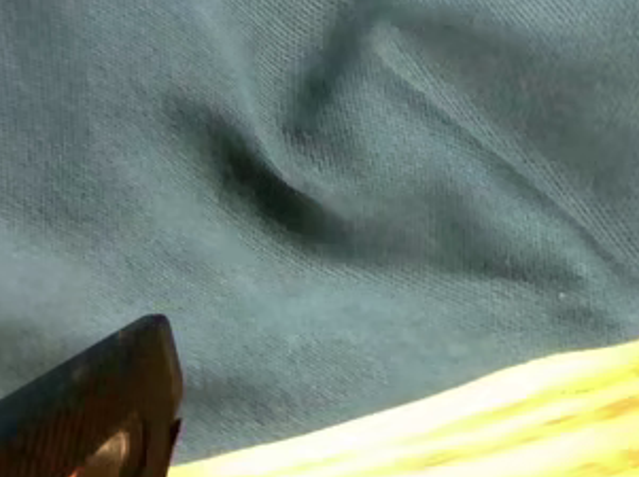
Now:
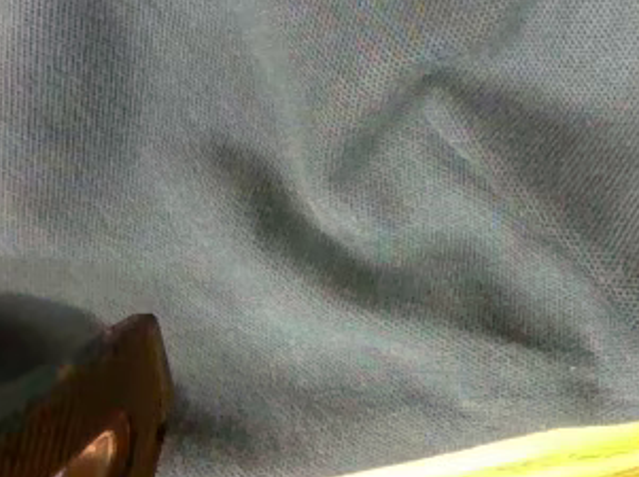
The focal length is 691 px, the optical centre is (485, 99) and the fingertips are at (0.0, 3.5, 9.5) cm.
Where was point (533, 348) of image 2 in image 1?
[519, 280]
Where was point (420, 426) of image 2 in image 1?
[419, 367]
